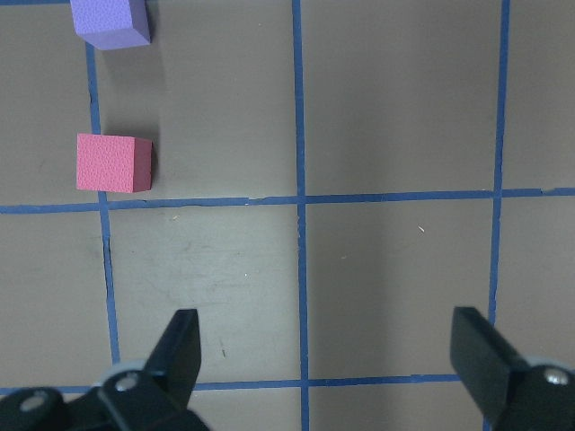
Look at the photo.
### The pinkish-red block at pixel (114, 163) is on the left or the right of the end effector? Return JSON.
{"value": "left"}

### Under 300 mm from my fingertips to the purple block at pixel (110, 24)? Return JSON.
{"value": false}

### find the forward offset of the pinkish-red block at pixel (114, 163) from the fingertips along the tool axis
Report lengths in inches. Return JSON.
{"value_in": 11.5}

